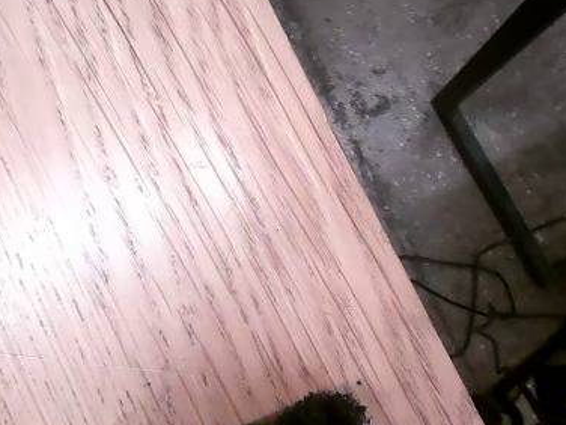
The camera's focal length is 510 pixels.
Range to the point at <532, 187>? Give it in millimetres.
665 millimetres
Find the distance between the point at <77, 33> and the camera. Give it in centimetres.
7.8 centimetres
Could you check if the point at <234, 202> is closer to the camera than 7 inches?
yes
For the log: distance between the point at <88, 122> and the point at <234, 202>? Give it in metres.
0.026 metres
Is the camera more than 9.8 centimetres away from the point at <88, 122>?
no
